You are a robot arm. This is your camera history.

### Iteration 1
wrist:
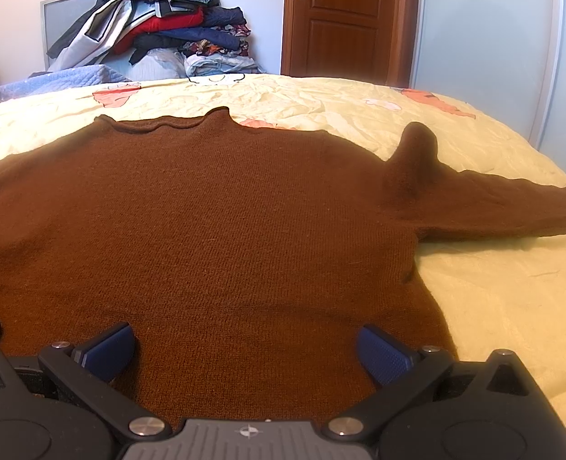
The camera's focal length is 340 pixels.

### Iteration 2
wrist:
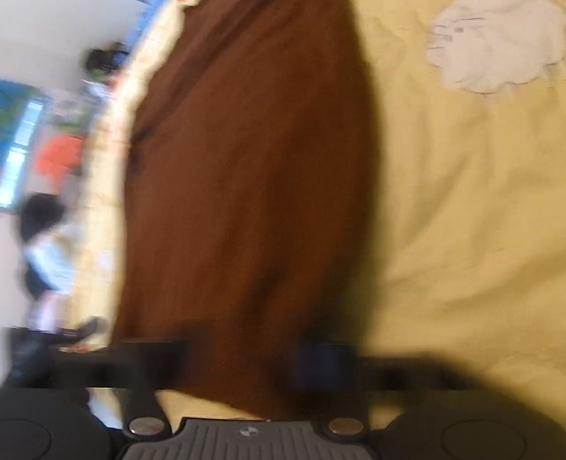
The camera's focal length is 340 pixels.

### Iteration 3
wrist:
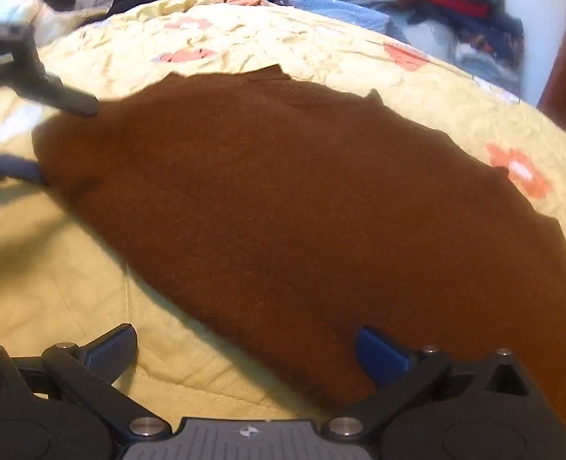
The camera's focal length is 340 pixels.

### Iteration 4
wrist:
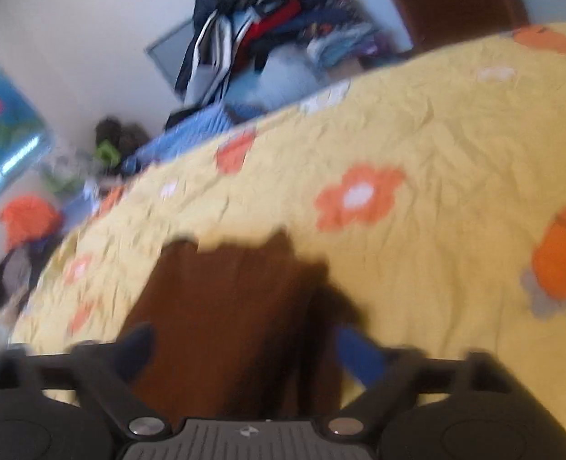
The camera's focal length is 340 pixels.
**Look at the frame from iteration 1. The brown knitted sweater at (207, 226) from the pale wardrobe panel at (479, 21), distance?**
Approximately 1.168 meters

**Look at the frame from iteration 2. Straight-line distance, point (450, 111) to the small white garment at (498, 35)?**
Approximately 0.047 meters

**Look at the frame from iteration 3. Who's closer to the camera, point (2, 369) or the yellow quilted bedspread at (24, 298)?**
Point (2, 369)

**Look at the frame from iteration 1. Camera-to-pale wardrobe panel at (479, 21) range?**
Approximately 0.825 meters

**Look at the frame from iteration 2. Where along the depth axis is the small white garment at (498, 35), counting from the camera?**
Approximately 0.110 meters

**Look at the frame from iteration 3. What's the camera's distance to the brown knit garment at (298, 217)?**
Approximately 0.197 meters

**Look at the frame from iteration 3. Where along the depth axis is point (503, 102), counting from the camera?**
Approximately 0.488 meters

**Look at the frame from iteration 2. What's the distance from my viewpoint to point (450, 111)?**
Approximately 0.127 meters

